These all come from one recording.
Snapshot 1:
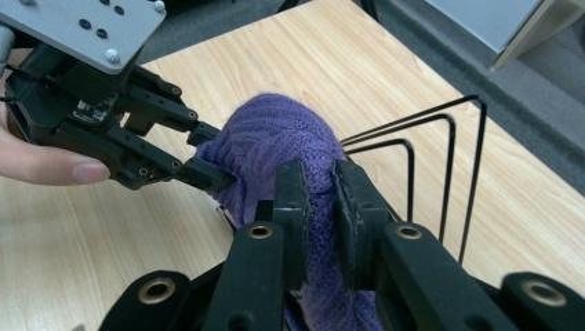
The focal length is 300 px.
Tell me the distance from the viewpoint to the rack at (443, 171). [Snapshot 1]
13.7 in

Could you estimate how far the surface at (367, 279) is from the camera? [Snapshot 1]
3.1 in

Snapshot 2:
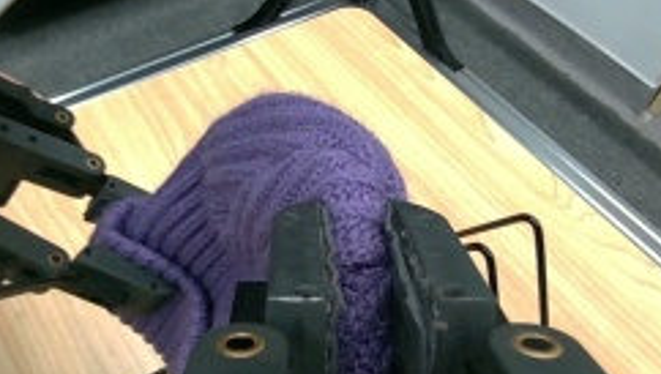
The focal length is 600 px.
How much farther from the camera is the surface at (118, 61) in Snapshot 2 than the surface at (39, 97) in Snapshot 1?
52.5 in

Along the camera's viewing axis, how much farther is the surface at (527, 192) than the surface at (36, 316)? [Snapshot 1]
2.8 in

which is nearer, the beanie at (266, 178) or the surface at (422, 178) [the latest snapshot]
the beanie at (266, 178)

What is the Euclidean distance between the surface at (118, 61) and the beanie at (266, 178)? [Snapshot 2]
57.9 in

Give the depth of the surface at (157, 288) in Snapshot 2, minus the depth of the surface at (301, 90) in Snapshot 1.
-7.4 in

